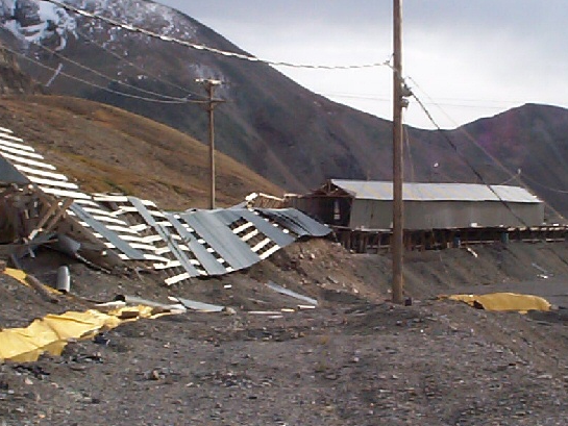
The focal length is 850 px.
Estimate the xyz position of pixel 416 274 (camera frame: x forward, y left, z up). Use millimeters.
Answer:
(38237, -5971, -2777)

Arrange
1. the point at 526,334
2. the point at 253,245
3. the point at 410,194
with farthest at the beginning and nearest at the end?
the point at 410,194, the point at 253,245, the point at 526,334

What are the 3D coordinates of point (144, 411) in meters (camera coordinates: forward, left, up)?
(8.77, 1.42, -2.03)

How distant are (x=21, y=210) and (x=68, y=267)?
1996mm

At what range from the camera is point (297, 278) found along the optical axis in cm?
2801

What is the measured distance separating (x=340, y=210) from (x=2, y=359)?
116 feet

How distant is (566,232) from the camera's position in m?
61.5

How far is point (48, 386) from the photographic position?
9.26 metres

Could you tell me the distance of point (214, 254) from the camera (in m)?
24.6

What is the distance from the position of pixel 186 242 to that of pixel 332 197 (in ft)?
71.1

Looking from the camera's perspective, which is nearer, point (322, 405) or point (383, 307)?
point (322, 405)

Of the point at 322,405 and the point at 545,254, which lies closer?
the point at 322,405

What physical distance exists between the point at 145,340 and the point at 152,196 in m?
39.4

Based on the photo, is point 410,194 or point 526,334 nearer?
point 526,334

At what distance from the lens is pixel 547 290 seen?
133ft

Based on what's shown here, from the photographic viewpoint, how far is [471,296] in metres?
27.9

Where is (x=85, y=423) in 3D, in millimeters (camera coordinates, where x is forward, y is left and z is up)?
(8124, 1855, -1977)

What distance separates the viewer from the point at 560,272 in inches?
2020

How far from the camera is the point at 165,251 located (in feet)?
71.1

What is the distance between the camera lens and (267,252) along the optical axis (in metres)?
28.0

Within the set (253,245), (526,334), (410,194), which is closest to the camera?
(526,334)

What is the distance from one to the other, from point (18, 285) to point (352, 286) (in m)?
17.6

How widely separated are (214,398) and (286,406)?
89 cm
